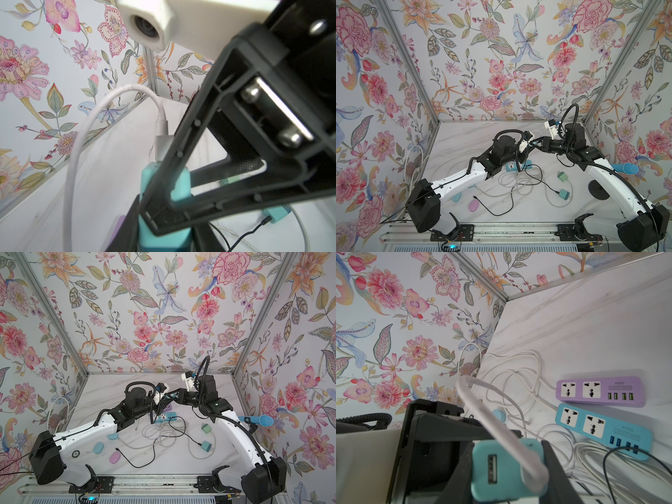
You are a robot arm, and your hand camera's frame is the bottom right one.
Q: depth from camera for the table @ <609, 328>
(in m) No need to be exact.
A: 0.35 metres
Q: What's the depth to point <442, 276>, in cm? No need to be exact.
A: 62 centimetres
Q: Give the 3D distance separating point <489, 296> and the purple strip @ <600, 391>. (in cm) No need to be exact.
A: 71 centimetres
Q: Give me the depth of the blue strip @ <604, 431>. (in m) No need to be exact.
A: 0.27 metres
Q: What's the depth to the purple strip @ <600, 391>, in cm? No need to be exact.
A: 30 centimetres
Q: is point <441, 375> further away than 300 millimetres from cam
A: Yes
